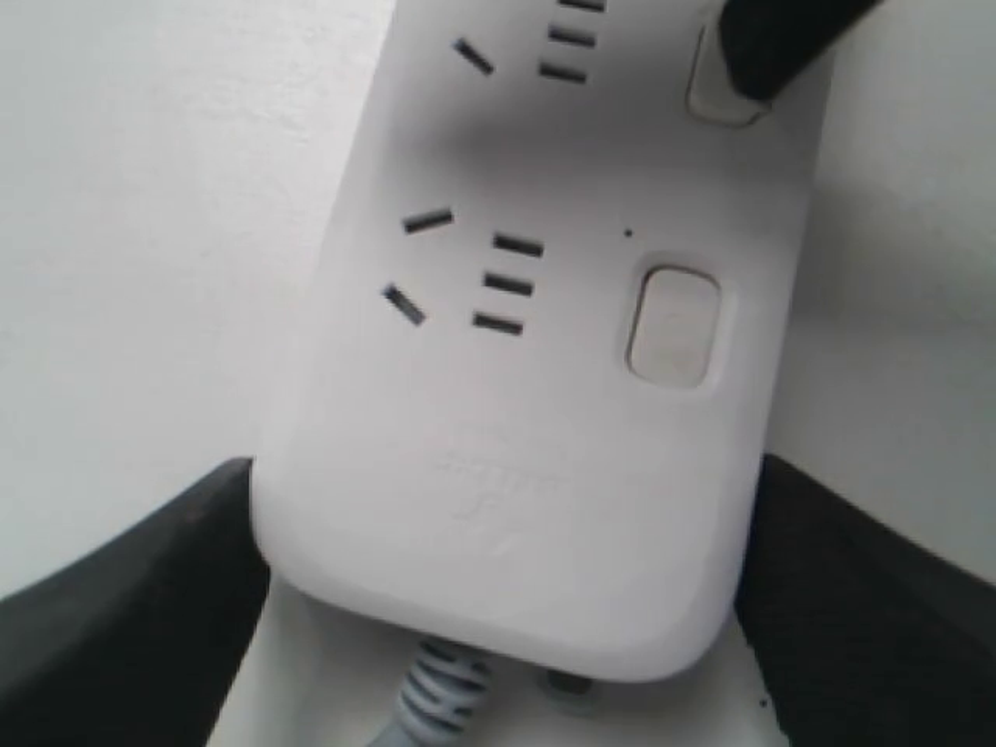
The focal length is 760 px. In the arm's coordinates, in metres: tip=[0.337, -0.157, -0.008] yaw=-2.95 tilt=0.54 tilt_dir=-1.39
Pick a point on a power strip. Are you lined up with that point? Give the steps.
Power strip: pixel (509, 455)
Where the gripper would land: (505, 543)
Gap right in the image: about 0.000 m
Gap up in the image: about 0.013 m
Image right, in the arm's axes = (cos(yaw), sin(yaw)) = (cos(-2.95), sin(-2.95)) = (-0.982, -0.190)
Image up, in the arm's axes = (-sin(yaw), cos(yaw)) = (0.190, -0.982)
Move = gap right * image right + gap up * image up = 0.000 * (-0.982, -0.190) + 0.013 * (0.190, -0.982) = (0.002, -0.013) m
Target = tip + move = (0.337, -0.157) + (0.002, -0.013) = (0.339, -0.170) m
Length of the move = sqrt(0.002^2 + (-0.013)^2) = 0.013 m
Lined up (within 0.02 m)? 0.013 < 0.02, so yes
